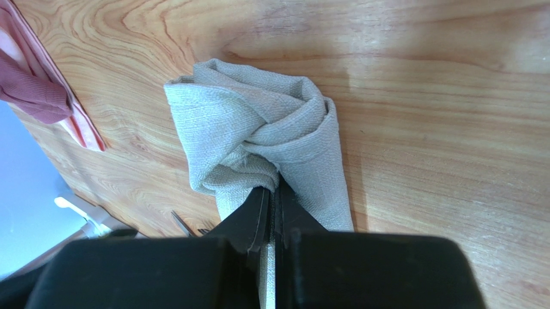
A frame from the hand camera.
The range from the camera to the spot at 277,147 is 0.114 metres.
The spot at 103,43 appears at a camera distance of 0.197 metres.
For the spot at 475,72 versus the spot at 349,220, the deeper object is the spot at 349,220.
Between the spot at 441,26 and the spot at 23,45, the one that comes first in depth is the spot at 441,26.
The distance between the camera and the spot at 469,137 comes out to 0.095 metres.
